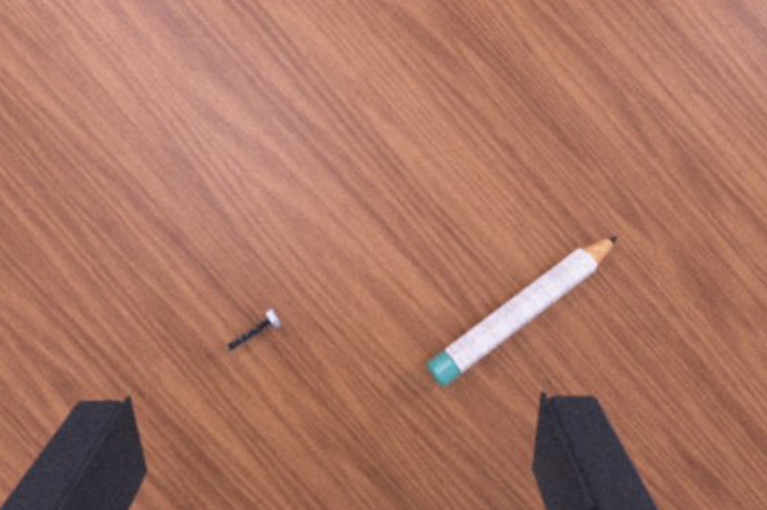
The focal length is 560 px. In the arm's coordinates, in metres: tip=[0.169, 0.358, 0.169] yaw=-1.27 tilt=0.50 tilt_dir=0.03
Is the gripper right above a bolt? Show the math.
Bolt: pixel (255, 330)
Going straight down, the gripper lands at: (322, 375)
Error right in the image ≈ -0.023 m
Error up in the image ≈ 0.018 m
Image right, in the arm's axes = (cos(yaw), sin(yaw)) = (cos(-1.27), sin(-1.27)) = (0.296, -0.955)
Image up, in the arm's axes = (-sin(yaw), cos(yaw)) = (0.955, 0.296)
Move = error right × image right + error up × image up = -0.023 × (0.296, -0.955) + 0.018 × (0.955, 0.296) = (0.010, 0.027) m
New position = tip + move = (0.169, 0.358) + (0.010, 0.027) = (0.179, 0.385) m
Distance to move = √(0.010² + 0.027²) = 0.029 m
Lined up (within 0.02 m)? 0.029 ≥ 0.02, so no
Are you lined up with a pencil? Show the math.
Pencil: pixel (516, 312)
Going straight down, the gripper lands at: (322, 375)
Error right in the image ≈ 0.070 m
Error up in the image ≈ 0.021 m
Image right, in the arm's axes = (cos(yaw), sin(yaw)) = (cos(-1.27), sin(-1.27)) = (0.296, -0.955)
Image up, in the arm's axes = (-sin(yaw), cos(yaw)) = (0.955, 0.296)
Move = error right × image right + error up × image up = 0.070 × (0.296, -0.955) + 0.021 × (0.955, 0.296) = (0.041, -0.061) m
New position = tip + move = (0.169, 0.358) + (0.041, -0.061) = (0.210, 0.297) m
Distance to move = √(0.041² + (-0.061)²) = 0.073 m
Lined up (within 0.02 m)? 0.073 ≥ 0.02, so no
